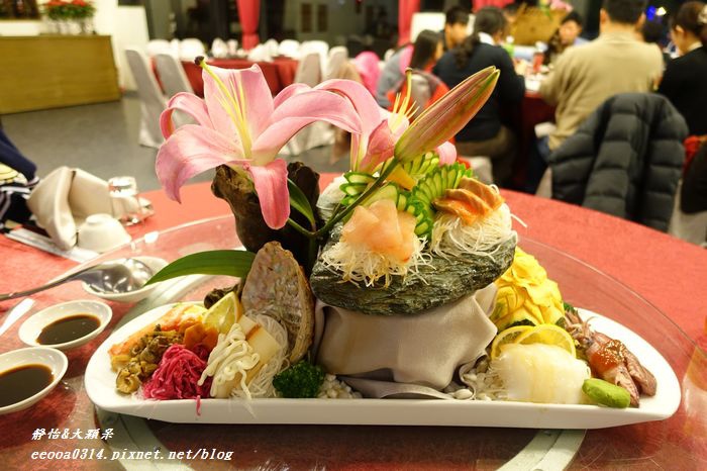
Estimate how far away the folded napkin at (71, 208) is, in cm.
93.3
